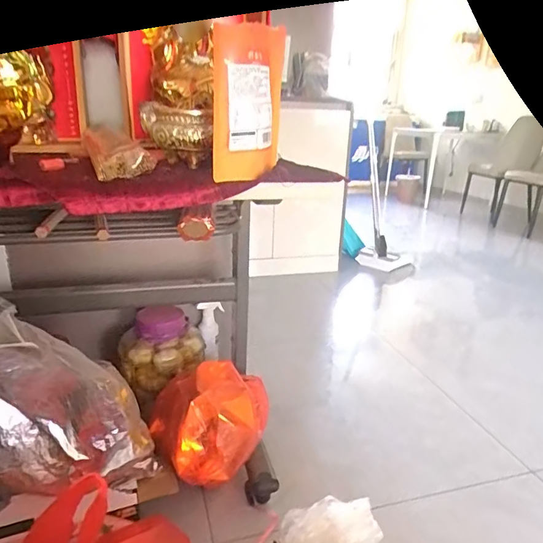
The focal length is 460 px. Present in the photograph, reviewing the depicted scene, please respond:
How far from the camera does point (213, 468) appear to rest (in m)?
0.871

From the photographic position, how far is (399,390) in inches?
55.87

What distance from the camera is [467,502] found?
1011 millimetres

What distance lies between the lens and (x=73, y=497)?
63.9 centimetres

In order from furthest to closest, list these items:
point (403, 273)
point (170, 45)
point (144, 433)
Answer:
point (403, 273)
point (170, 45)
point (144, 433)

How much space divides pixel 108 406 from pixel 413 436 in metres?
0.887

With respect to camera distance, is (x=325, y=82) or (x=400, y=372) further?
(x=325, y=82)

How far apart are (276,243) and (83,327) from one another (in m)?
1.466

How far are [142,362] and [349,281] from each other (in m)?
1.613

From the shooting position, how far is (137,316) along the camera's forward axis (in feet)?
3.626

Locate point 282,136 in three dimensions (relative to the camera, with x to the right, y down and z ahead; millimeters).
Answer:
(51, -611, 2073)

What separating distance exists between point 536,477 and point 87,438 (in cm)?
104.3

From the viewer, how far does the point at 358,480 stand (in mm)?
1067

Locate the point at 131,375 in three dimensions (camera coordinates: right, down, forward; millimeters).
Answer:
(-330, 245, 1077)

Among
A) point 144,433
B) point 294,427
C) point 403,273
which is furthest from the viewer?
point 403,273

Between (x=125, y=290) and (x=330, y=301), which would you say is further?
(x=330, y=301)

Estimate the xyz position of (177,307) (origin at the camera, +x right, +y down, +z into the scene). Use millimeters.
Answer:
(-225, 86, 1097)

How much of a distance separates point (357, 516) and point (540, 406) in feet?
2.947

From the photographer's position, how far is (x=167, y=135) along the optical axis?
0.754 m

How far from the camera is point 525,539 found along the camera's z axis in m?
0.927

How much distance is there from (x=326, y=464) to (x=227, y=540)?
29.5 centimetres

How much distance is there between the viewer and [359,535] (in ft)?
2.811

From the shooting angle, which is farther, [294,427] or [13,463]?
[294,427]
